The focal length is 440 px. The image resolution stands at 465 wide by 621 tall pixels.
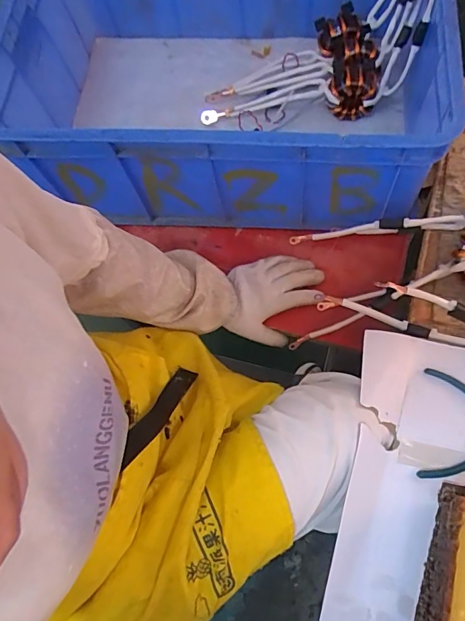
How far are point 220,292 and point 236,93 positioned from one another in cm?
39.0

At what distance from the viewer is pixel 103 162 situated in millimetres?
595

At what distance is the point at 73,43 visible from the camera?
826 mm

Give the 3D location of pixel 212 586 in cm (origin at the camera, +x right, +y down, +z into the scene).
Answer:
(-1.9, 27.9, 43.3)

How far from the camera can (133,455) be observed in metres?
0.43

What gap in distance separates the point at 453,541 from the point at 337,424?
0.512 ft

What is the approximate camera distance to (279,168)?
1.884ft

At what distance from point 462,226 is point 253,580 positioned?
3.382 feet

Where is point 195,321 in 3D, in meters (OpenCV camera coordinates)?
(-0.047, 0.016, 0.587)

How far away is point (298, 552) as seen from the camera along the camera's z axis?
1.13 meters

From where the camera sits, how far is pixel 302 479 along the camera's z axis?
1.479ft

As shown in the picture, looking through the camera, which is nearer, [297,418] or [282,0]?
[297,418]

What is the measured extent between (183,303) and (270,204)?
0.685ft

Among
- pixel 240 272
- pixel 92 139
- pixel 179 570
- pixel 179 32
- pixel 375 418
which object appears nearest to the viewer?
pixel 179 570

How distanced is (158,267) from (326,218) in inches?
11.03

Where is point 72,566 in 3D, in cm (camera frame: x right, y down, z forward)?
(-10.4, 16.7, 28.9)

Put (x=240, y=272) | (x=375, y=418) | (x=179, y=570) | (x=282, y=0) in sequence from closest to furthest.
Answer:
(x=179, y=570), (x=375, y=418), (x=240, y=272), (x=282, y=0)

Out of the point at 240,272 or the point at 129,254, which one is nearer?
the point at 129,254

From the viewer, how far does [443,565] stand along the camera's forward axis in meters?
0.39

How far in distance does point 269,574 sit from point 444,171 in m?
1.06

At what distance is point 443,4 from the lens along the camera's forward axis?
568 millimetres

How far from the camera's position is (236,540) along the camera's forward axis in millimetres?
437

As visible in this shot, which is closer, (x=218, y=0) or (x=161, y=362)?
(x=161, y=362)
